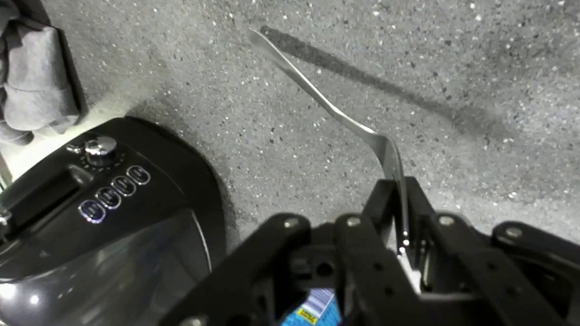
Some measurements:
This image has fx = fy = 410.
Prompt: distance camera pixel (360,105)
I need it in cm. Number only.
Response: 26.0

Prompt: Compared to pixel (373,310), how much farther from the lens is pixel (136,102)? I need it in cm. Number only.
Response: 32.6

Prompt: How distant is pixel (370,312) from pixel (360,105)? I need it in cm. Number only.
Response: 19.3

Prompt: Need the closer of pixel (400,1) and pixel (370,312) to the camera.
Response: pixel (370,312)

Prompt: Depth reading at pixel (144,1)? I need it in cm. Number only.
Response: 32.2

